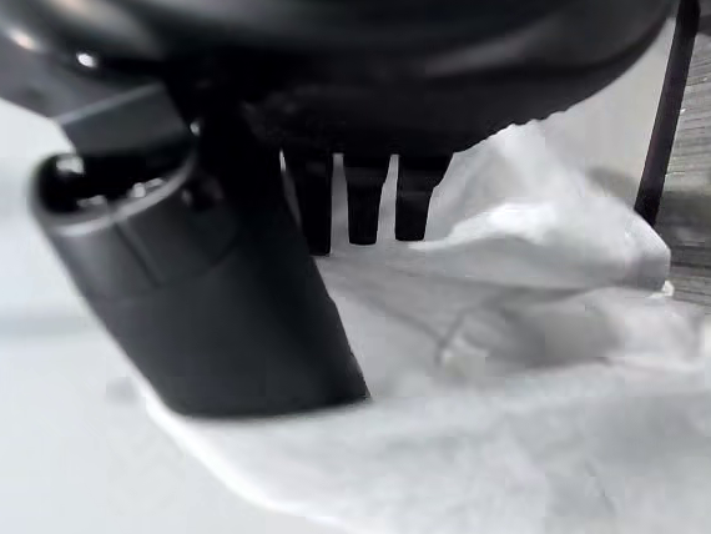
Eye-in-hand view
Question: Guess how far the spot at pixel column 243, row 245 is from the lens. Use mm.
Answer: 62

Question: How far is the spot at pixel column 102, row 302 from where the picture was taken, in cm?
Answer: 6.2

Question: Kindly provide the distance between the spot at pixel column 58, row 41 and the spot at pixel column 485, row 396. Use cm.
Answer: 13.0

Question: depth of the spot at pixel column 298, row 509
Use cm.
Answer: 8.8

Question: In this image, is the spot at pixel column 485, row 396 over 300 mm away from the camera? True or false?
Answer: False.

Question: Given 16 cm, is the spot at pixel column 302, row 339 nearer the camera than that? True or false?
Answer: True.

